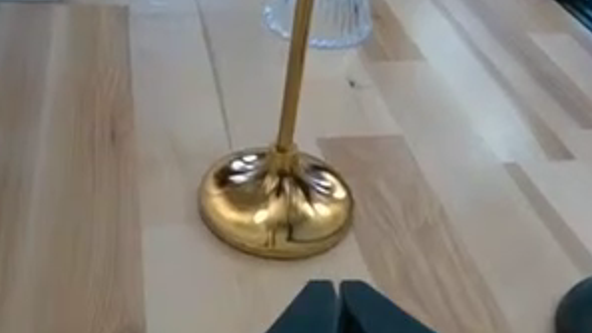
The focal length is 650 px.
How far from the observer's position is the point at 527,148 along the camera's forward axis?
0.35 metres

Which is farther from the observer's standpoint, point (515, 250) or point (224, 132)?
point (224, 132)

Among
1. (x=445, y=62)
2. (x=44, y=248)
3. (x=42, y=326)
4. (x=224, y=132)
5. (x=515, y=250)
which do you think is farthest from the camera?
(x=445, y=62)

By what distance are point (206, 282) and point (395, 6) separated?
0.965 ft

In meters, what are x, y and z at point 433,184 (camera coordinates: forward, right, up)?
(0.316, 0.067, -0.009)

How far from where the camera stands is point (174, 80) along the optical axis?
1.180 feet

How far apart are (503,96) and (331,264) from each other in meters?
0.18

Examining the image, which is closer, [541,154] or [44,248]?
[44,248]

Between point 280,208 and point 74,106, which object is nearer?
point 280,208

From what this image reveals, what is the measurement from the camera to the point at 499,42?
0.45 m

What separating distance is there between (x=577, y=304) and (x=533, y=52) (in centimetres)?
23.6

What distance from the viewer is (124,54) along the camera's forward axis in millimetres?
375

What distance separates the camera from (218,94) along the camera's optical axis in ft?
1.16

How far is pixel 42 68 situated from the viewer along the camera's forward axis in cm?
35.4

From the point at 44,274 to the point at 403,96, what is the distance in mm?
222

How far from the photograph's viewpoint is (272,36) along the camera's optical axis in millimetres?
414

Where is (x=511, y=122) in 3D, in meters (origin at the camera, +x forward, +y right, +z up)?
(0.368, 0.121, 0.024)

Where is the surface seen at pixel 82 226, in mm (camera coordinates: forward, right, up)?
(264, -88, -25)

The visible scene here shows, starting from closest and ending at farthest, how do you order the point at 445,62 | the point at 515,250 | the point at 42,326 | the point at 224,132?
the point at 42,326
the point at 515,250
the point at 224,132
the point at 445,62

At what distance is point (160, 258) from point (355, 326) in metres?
0.18

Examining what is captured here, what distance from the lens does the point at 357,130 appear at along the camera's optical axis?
34.4 centimetres

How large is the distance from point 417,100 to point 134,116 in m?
0.16

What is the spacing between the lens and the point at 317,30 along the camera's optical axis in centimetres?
41.3
